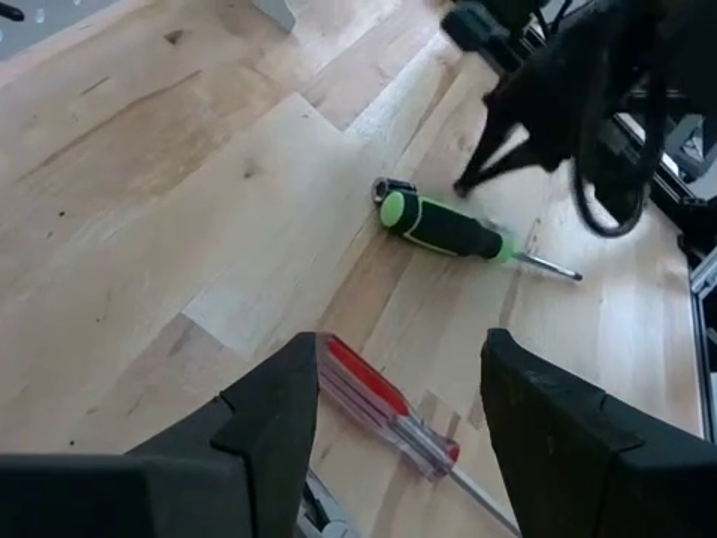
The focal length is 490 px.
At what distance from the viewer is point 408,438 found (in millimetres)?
241

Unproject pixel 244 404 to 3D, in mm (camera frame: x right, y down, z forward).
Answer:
(-17, 20, 70)

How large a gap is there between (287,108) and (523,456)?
290mm

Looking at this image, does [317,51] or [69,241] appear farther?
[317,51]

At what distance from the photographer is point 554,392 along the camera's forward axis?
0.076 metres

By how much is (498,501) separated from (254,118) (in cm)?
26.9

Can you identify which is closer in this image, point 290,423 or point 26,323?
point 290,423

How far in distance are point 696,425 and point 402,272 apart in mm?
323

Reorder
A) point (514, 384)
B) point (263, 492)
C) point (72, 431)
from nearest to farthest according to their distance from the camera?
point (263, 492) < point (514, 384) < point (72, 431)

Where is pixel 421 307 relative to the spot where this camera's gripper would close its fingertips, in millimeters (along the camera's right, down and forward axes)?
(30, 4, 198)

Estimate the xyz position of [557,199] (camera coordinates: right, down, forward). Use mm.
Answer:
(195, -68, 474)

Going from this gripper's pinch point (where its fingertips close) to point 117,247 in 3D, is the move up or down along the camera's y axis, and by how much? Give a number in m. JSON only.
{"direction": "up", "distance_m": 0.030}

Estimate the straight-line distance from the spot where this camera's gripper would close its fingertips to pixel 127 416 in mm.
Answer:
137

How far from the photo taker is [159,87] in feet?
0.901

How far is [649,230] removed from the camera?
1.845ft

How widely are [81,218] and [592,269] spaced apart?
16.29 inches

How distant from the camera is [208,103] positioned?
0.947ft

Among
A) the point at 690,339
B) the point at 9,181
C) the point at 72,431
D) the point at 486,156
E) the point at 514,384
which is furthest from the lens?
the point at 690,339

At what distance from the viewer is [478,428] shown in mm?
286

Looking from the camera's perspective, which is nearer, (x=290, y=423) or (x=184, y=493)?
(x=184, y=493)

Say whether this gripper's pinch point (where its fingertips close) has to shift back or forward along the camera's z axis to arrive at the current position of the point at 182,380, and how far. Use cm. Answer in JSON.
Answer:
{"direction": "forward", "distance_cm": 10.0}

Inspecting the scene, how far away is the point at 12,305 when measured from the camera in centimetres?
18.8

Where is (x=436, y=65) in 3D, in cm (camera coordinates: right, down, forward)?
(7.5, -19.6, 46.7)

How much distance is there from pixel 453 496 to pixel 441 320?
4.10 inches

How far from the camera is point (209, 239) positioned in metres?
0.248

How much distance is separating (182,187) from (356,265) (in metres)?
0.107

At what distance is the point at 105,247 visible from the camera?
0.218 metres
